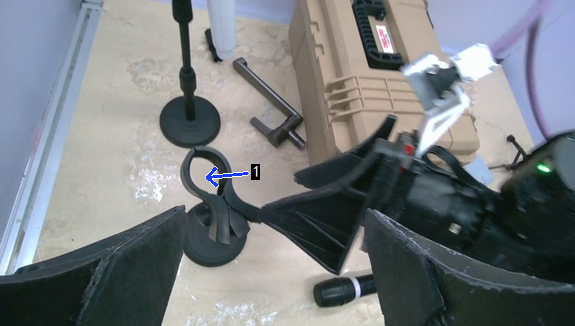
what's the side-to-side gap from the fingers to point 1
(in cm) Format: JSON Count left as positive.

{"left_cm": 14.3}

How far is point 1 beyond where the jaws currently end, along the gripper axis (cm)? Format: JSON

{"result_cm": 25.3}

